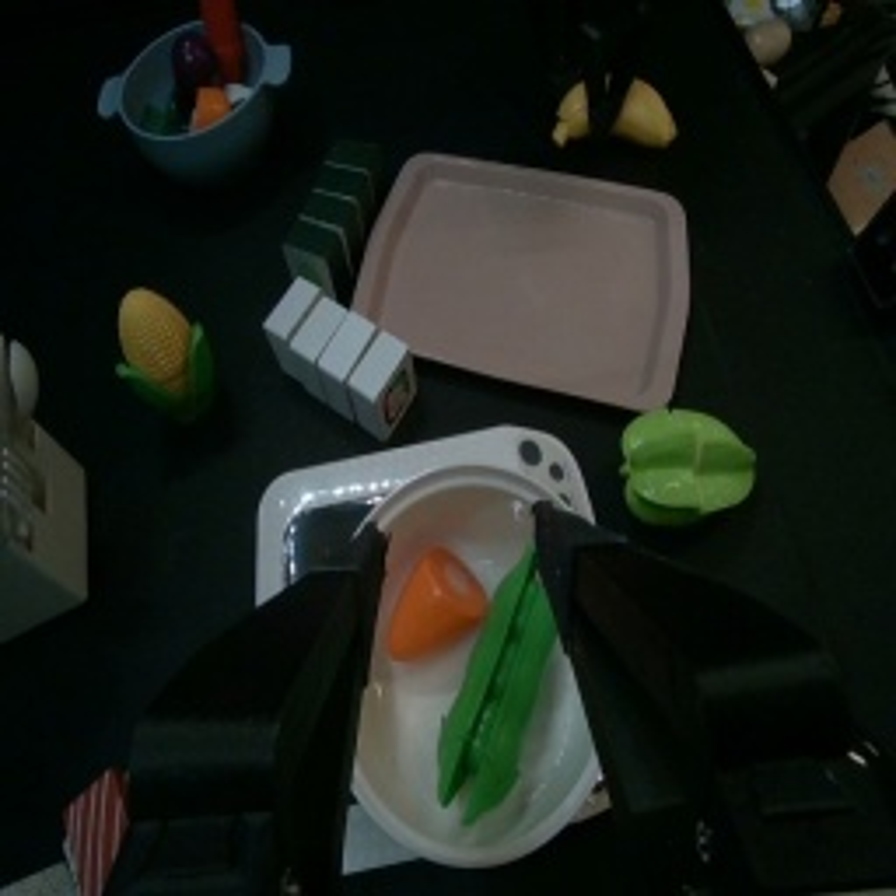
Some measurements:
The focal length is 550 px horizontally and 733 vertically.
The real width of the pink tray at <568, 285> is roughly 13.9 centimetres.
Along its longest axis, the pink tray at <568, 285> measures 21.8 centimetres.
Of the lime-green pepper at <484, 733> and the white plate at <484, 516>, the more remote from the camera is the white plate.
